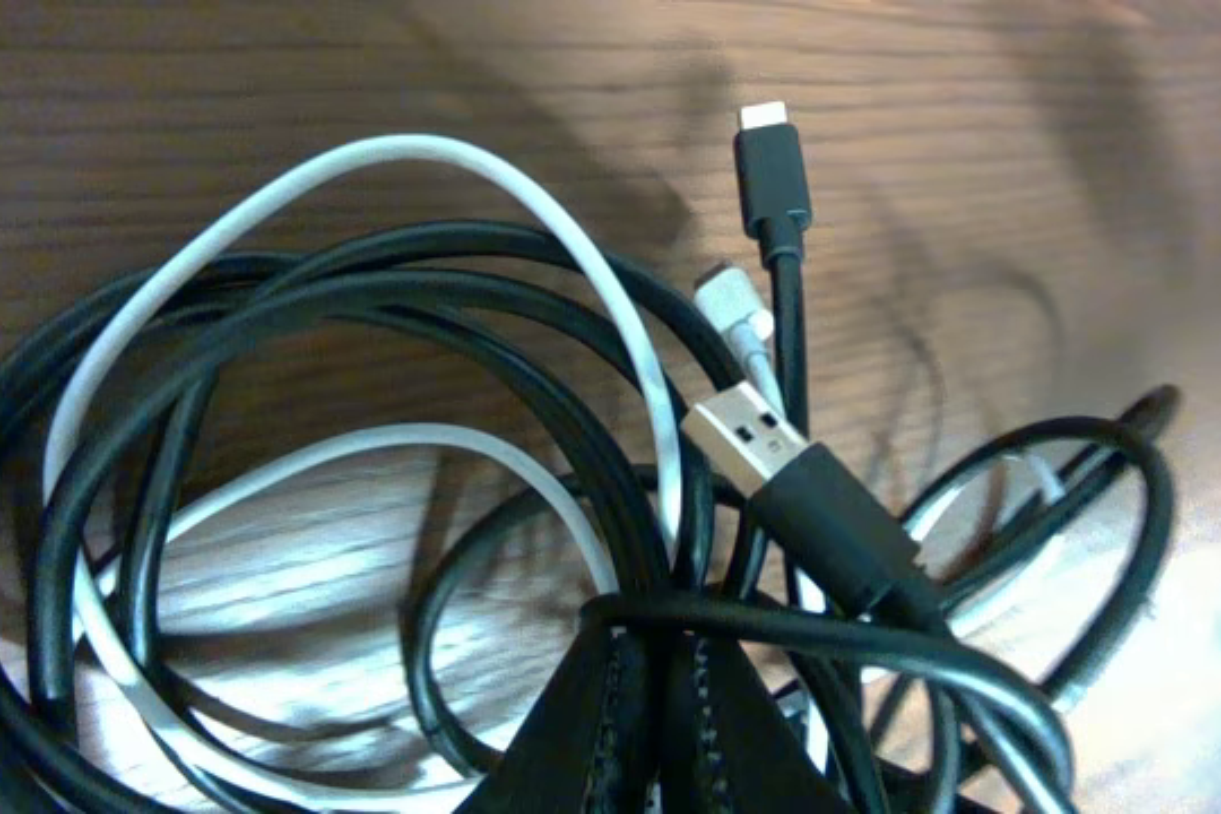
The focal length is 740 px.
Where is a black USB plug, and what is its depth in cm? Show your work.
Location: (846, 541)
Endpoints: (785, 549), (855, 479)
Span in pixels = √((855 − 785)² + (549 − 479)²) = 99 px
Physical span ≈ 1.3 cm
Depth = focal length × physical span / span in pixels = 740 × 1.3 / 99 = 9.7 cm
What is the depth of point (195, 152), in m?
0.101
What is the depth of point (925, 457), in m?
0.183
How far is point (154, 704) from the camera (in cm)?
10.2
